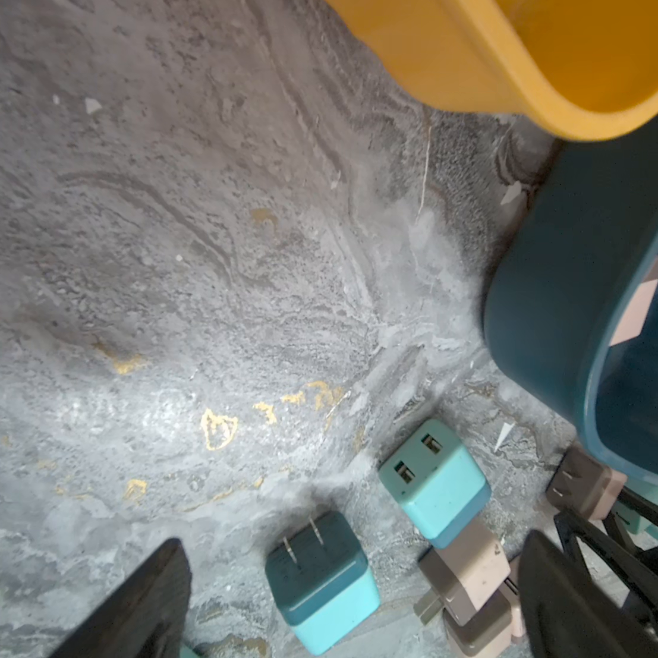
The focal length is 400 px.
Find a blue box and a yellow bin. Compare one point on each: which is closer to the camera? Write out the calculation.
Blue box: pixel (433, 477), depth: about 17.8 cm
Yellow bin: pixel (567, 41), depth: about 13.4 cm
Comparison: 13.4 < 17.8
Closer: yellow bin
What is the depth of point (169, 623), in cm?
8.3
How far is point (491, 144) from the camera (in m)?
0.165
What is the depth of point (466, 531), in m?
0.232
